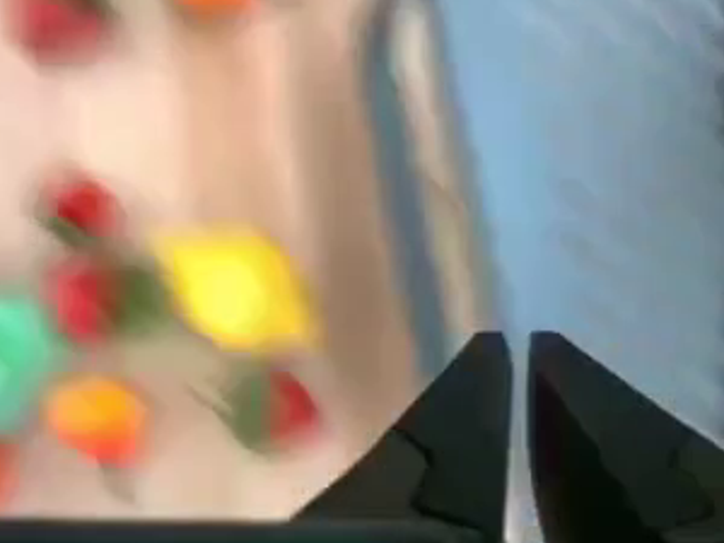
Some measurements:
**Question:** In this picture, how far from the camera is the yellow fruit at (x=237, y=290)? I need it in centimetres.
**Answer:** 28.3

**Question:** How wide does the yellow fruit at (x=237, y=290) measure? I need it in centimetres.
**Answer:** 4.7

